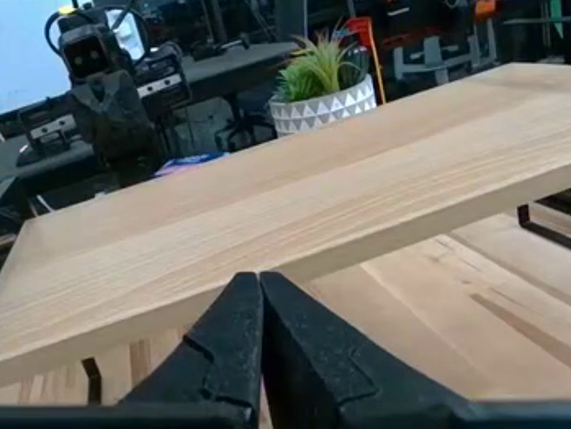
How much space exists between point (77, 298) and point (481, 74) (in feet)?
1.103

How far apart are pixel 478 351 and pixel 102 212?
0.262 m

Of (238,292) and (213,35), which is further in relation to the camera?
(213,35)

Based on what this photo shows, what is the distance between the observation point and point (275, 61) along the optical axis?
44.64 inches

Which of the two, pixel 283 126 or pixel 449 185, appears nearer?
pixel 449 185

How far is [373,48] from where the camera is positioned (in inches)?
96.79

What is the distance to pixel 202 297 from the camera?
20.9 centimetres

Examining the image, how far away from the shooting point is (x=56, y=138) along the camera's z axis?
1056mm

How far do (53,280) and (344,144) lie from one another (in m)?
0.194

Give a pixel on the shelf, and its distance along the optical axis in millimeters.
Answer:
(334, 202), 264 millimeters

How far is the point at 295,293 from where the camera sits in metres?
0.094

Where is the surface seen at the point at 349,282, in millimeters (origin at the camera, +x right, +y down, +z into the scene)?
(54, 59, 482)

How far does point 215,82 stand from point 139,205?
81.5 cm

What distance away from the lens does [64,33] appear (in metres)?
0.550

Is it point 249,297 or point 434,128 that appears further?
point 434,128

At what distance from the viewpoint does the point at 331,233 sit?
0.232 meters

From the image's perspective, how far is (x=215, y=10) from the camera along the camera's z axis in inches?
59.32

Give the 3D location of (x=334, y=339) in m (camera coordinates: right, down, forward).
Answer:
(0.007, 0.018, 0.077)
